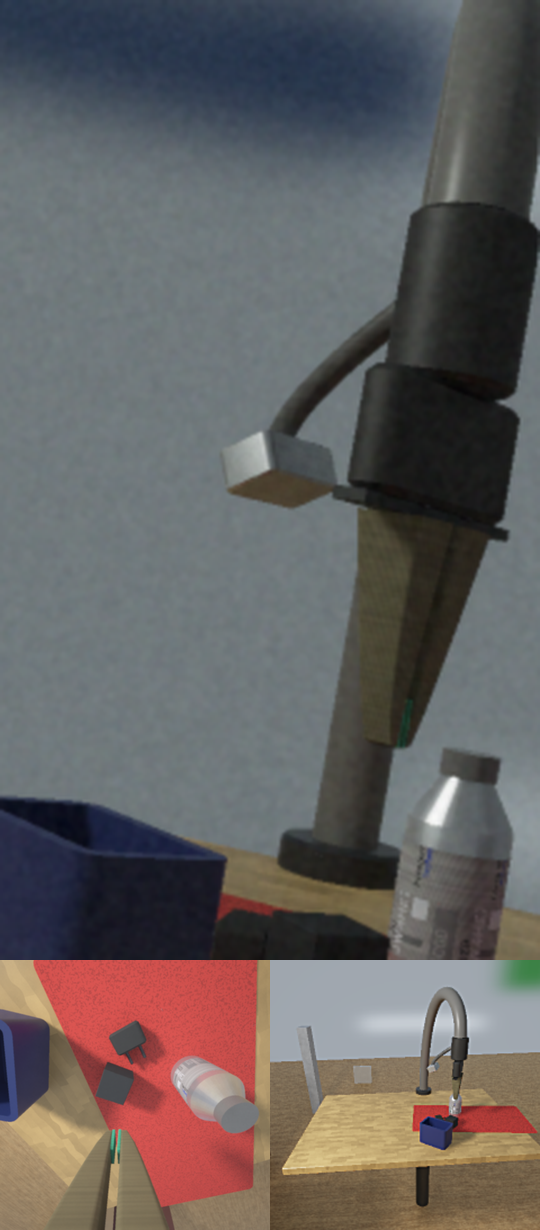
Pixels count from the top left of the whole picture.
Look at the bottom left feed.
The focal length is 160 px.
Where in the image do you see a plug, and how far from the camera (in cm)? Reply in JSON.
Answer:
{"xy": [128, 1039], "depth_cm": 19.3}

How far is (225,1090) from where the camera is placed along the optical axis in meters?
0.147

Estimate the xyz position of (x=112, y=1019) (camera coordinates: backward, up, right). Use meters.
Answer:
(-0.205, 0.097, -0.029)

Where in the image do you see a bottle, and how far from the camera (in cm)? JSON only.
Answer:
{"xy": [214, 1094], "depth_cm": 14.9}

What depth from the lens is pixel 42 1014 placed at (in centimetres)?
20.0

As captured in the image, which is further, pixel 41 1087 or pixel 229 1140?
pixel 229 1140

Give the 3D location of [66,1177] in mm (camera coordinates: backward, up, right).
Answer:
(-328, -170, -142)

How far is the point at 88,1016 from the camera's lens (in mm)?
202

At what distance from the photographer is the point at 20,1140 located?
4.241 feet

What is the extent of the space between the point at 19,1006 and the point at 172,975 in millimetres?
190

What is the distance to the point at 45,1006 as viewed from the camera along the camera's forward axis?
19.7 cm

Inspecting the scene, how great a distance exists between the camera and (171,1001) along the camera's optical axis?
0.657 ft

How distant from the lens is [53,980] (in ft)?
0.602

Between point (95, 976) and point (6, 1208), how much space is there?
7.865ft

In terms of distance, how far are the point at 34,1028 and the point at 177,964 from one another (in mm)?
176

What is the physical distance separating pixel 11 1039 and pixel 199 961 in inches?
8.42

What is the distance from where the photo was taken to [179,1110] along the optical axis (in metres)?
0.268

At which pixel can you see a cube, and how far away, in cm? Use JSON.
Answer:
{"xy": [115, 1083], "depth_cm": 20.1}
